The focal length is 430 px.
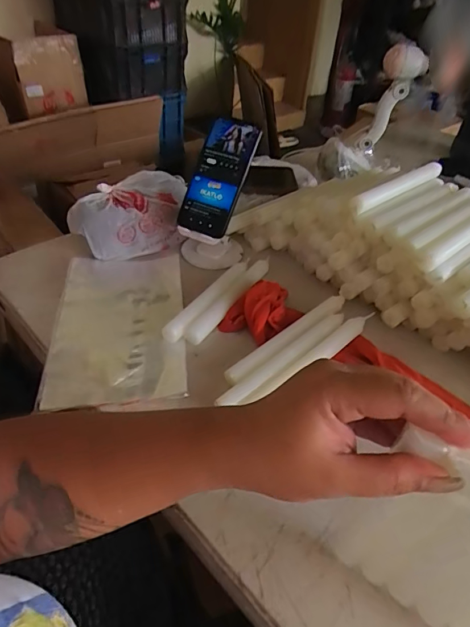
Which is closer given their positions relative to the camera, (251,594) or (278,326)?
(251,594)

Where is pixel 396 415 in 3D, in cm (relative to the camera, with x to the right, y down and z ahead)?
(7.7, 4.8, 20.3)

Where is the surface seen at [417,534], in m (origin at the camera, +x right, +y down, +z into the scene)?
(0.110, 0.133, 0.257)

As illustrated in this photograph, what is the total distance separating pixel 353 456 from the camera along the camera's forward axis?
212mm

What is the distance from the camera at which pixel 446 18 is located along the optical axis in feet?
2.803

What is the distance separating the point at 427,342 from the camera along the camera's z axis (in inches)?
22.04

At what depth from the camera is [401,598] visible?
31.6cm

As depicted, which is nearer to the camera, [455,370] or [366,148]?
[455,370]

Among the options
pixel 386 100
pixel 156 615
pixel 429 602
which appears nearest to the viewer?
pixel 429 602

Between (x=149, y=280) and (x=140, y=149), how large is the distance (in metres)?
1.644

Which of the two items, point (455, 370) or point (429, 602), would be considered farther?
point (455, 370)

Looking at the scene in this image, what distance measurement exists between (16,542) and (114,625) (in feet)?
1.023

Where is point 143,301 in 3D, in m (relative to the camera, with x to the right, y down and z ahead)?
(-0.121, -0.016, 0.565)

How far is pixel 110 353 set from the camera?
504 mm

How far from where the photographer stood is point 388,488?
0.675 ft

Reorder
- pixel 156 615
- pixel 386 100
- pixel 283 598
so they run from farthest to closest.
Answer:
pixel 386 100 > pixel 156 615 > pixel 283 598

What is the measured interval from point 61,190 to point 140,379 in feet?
4.396

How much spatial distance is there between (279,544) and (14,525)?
205 millimetres

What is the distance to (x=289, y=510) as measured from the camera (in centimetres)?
37.6

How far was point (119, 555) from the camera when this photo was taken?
52.4 cm

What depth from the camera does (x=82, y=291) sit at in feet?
1.842

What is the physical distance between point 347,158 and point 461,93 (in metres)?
0.255

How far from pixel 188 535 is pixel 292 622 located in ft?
0.345
